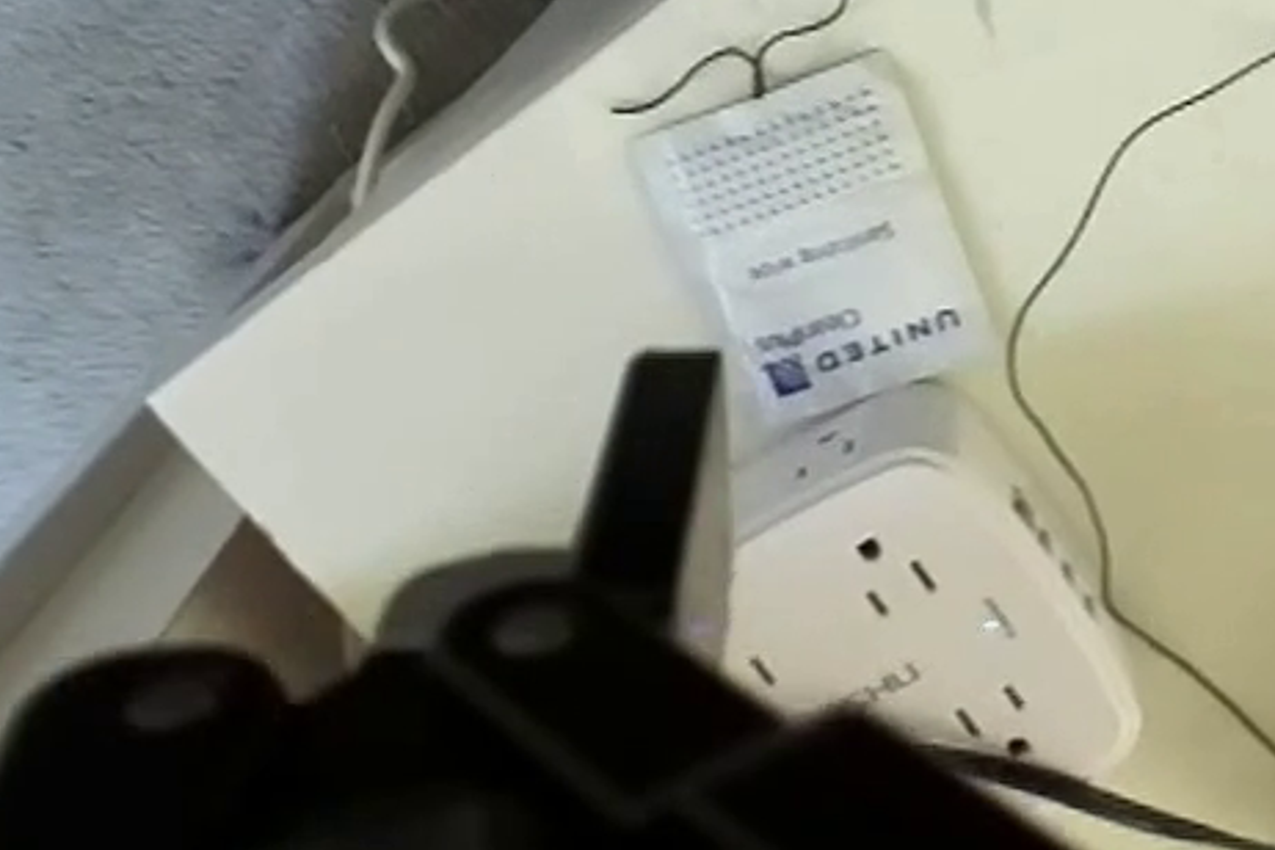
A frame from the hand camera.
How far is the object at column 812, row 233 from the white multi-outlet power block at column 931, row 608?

91 mm

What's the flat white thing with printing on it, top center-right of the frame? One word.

Packet

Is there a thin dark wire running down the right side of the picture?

Yes, a thin dark wire curves down the right side.

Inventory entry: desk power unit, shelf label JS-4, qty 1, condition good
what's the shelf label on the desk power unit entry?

JS-4

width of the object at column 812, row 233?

62 mm

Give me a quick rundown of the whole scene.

A black gripper reaches in from the bottom over a pale tabletop. On the table are a white United-branded packet, a white power block with several outlets and some thin dark wires. Greyish-blue carpet shows past the table edge at upper left.

